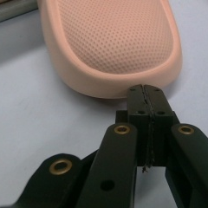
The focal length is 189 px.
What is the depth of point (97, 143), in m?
0.111
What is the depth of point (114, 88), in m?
0.099
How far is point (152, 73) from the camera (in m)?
0.103
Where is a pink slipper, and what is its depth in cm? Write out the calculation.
Pixel: (114, 39)
Endpoints: (48, 49), (180, 49)
Apparent span = 180 - 48 = 132 px
Physical span ~ 7.8 cm
Distance from the camera = focal length * physical span / apparent span = 189 * 7.8 / 132 = 11.2 cm
